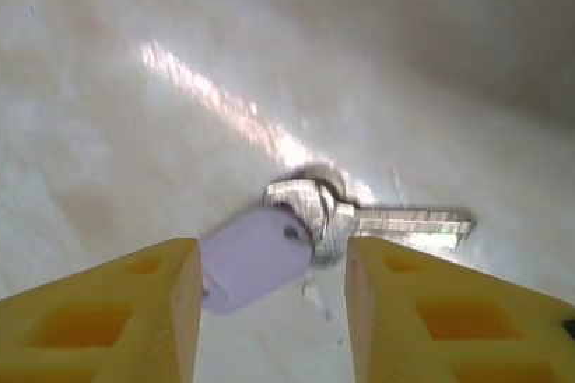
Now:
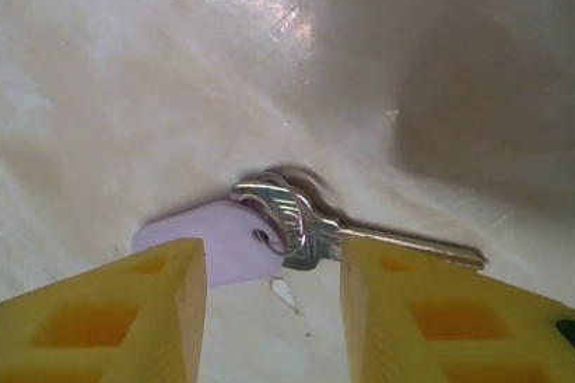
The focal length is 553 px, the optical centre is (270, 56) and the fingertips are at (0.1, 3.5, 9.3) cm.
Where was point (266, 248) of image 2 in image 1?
[296, 246]
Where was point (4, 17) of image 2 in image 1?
[79, 79]
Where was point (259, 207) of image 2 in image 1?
[289, 209]
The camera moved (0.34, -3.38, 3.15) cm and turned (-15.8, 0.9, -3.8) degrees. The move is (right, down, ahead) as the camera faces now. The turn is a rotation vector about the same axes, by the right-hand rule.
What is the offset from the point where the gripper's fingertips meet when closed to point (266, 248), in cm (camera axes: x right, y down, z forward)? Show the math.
Same point in image 1: (296, 246)
Lens distortion: small
Without the rotation = (296, 246) rotated by (15.8, -0.9, 3.8) degrees = (279, 88)
Shift in y = 88 - 248 = -160 px
Pixels from centre = 88 - 56 = 32 px
Depth = (focal length × move down - pixels from centre × move ahead) / shift = (553 × (-3.38) - 32 × 3.15) / (-160) = (-1869.14 - 100.8) / (-160) = -1969.94 / (-160) = 12.3 cm
Right of the camera = (x - centre x) × depth / focal length = (266 - 270) × 12.3 / 553 = -0.1 cm
Down from the camera = (y - centre y) × depth / focal length = (248 - 56) × 12.3 / 553 = 4.3 cm
Offset = (right, down, depth) - fingertips = (-0.1, 4.3, 12.3) - (0.1, 3.5, 9.3) = (-0.2, 0.8, 3.0) cm
If I closed now, would that point be between the fingertips? no
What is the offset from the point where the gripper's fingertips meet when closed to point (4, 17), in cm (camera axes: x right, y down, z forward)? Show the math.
Same point in image 1: (79, 79)
Lens distortion: small
Without the rotation = (79, 79) rotated by (15.8, -0.9, 3.8) degrees = (67, -90)
Shift in y = -90 - 17 = -107 px
Pixels from centre = -90 - 56 = -146 px
Depth = (focal length × move down - pixels from centre × move ahead) / shift = (553 × (-3.38) - (-146) × 3.15) / (-107) = (-1869.14 - (-459.9)) / (-107) = -1409.24 / (-107) = 13.2 cm
Right of the camera = (x - centre x) × depth / focal length = (4 - 270) × 13.2 / 553 = -6.3 cm
Down from the camera = (y - centre y) × depth / focal length = (17 - 56) × 13.2 / 553 = -0.9 cm
Offset = (right, down, depth) - fingertips = (-6.3, -0.9, 13.2) - (0.1, 3.5, 9.3) = (-6.4, -4.4, 3.9) cm
If I closed now, would that point be between the fingertips? no
